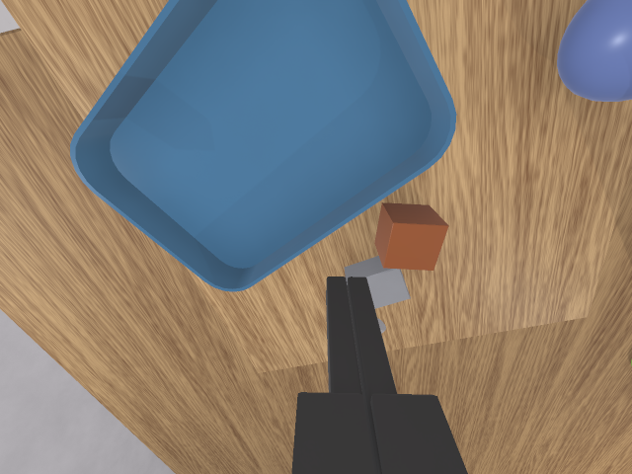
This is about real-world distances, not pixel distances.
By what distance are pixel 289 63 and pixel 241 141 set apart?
5.5 cm

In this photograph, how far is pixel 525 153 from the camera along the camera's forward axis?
16.8 centimetres

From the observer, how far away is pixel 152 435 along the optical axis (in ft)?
1.26

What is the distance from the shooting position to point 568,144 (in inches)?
6.47

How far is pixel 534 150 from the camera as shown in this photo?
16.7 cm

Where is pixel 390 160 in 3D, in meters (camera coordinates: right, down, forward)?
(0.051, -0.052, 0.169)

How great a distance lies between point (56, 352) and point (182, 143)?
312 mm

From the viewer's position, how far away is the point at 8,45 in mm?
147

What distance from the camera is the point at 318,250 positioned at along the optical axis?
0.21m

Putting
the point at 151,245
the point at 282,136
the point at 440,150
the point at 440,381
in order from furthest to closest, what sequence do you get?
1. the point at 440,381
2. the point at 151,245
3. the point at 282,136
4. the point at 440,150

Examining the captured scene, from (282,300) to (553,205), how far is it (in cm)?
23.1

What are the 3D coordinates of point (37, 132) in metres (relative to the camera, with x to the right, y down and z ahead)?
(-0.191, -0.071, 0.170)

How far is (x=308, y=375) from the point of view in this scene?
11.69 inches

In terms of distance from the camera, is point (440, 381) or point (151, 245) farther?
point (440, 381)

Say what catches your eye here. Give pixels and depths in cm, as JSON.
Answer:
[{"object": "tray", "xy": [263, 127], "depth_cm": 16.2}, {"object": "block", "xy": [380, 281], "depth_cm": 19.4}]

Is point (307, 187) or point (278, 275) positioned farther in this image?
point (278, 275)

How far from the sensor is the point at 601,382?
0.29 m

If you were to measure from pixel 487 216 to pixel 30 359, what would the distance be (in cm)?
62.3
